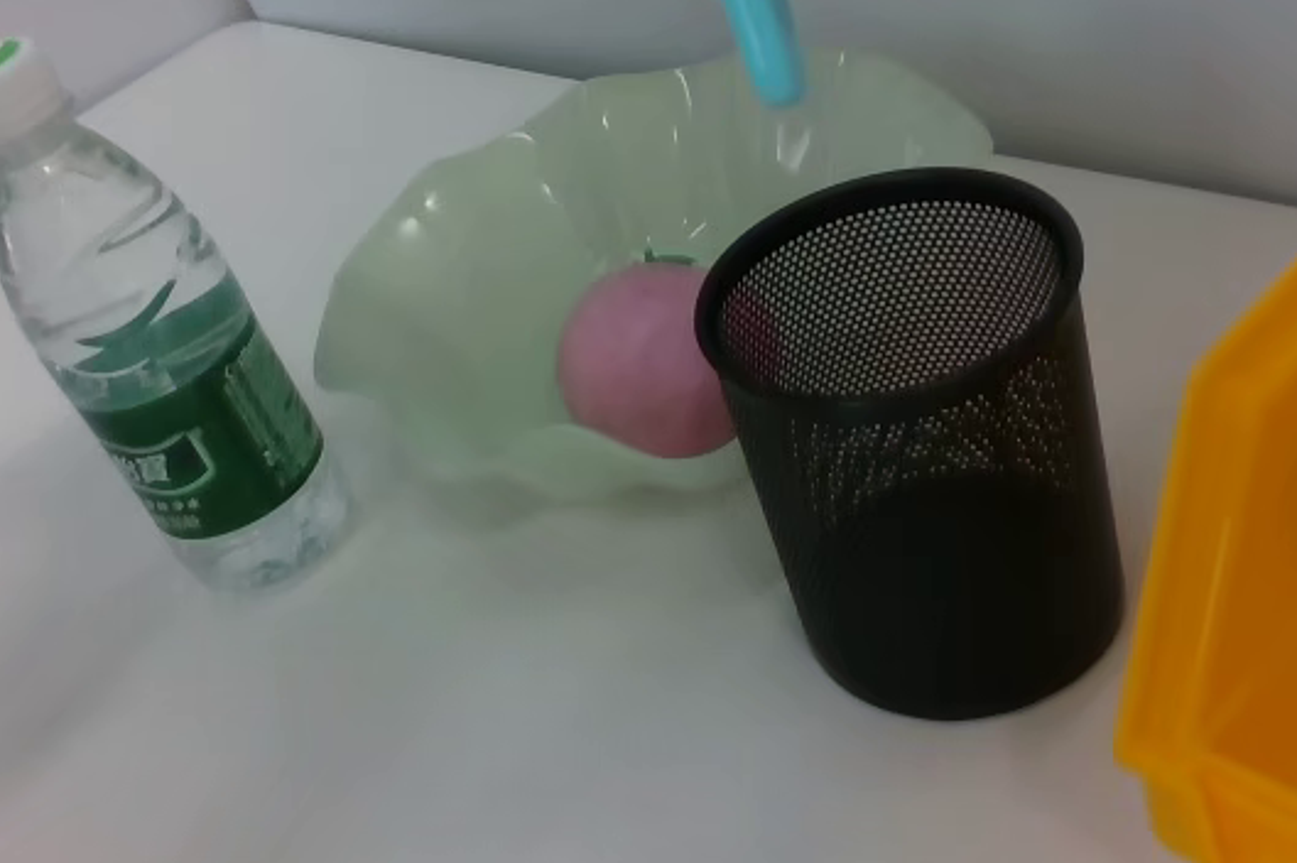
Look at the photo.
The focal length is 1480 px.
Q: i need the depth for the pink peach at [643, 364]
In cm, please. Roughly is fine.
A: Somewhere near 42 centimeters.
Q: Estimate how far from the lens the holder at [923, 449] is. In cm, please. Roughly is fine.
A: Roughly 30 centimeters.
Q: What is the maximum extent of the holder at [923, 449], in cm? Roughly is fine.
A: 13 centimeters.
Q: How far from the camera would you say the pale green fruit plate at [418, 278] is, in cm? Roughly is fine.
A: Roughly 52 centimeters from the viewpoint.
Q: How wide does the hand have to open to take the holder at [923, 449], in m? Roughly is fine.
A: Somewhere near 0.08 meters.
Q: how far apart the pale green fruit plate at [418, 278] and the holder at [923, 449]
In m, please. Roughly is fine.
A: I get 0.25 meters.
